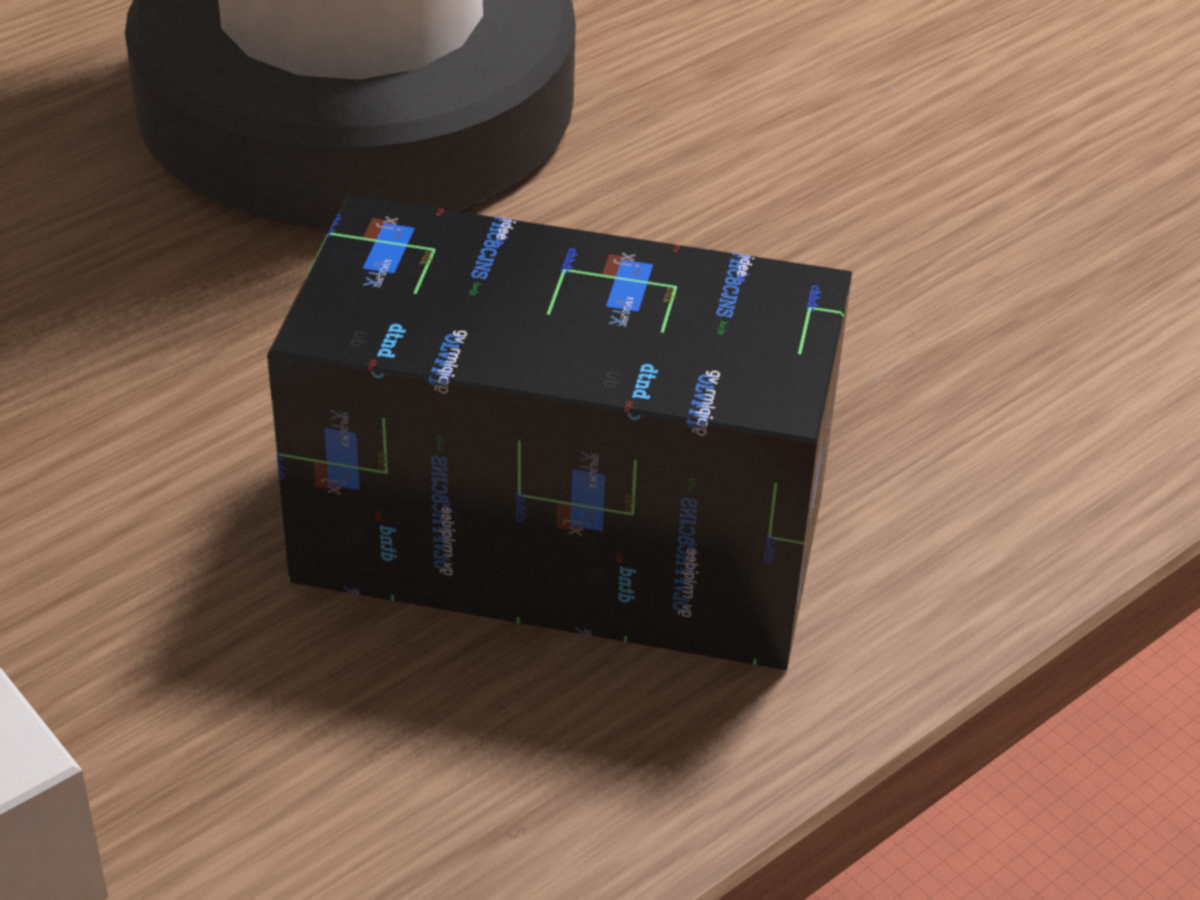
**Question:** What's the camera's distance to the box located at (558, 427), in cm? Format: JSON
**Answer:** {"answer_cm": 46.7}

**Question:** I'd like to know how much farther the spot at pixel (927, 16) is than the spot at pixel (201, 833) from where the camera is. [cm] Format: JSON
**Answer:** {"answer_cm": 25.1}

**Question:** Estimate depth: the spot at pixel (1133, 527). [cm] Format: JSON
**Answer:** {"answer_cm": 54.2}

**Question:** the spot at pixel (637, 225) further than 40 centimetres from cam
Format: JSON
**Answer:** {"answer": true}

